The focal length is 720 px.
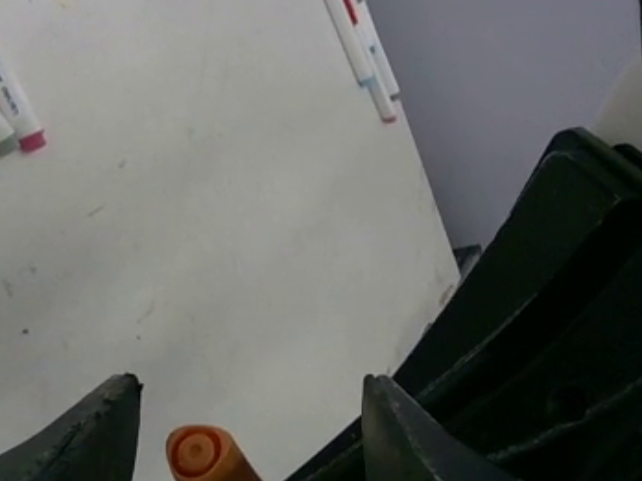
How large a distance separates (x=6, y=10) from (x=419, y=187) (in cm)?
44.3

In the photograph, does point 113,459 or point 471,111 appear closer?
point 113,459

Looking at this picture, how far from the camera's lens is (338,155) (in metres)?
0.563

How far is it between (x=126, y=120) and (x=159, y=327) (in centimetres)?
10.9

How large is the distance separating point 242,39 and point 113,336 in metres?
0.227

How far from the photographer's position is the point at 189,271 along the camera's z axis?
39.8 centimetres

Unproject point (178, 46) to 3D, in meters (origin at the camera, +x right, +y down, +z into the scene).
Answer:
(-0.084, -0.113, 0.420)

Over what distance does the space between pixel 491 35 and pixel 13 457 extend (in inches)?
25.61

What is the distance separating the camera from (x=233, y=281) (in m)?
0.430

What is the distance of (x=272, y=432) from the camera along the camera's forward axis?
1.444 feet

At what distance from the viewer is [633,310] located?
0.157 meters

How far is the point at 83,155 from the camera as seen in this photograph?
34.6cm

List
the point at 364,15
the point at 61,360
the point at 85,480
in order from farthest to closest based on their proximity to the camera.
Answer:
the point at 364,15, the point at 61,360, the point at 85,480

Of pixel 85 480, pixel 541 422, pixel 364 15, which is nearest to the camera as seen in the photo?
pixel 85 480

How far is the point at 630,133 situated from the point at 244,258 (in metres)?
0.292

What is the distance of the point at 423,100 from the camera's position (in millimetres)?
728

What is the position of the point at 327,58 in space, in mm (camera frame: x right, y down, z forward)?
(5, -144, 571)

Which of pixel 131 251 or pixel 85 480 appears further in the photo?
pixel 131 251

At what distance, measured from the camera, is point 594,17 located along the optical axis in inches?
24.99

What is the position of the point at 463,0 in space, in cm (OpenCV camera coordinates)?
(13.1, -22.0, 66.8)

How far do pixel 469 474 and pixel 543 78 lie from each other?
64.1 cm

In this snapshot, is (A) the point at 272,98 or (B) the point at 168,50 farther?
(A) the point at 272,98

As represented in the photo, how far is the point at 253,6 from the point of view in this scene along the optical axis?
49.3 cm
